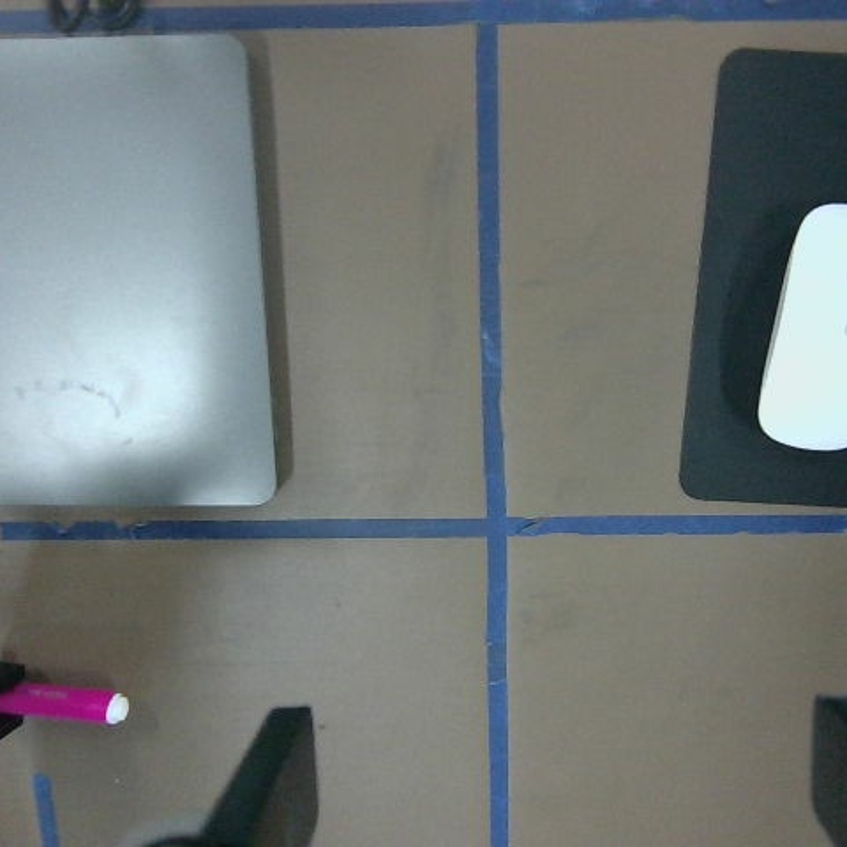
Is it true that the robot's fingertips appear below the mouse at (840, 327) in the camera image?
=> Yes.
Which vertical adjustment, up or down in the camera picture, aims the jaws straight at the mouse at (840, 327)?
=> Up.
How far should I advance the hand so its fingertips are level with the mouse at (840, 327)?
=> 21.2 cm.
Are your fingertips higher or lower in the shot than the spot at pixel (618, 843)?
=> Higher.
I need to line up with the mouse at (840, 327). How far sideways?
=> Right 14.0 cm.
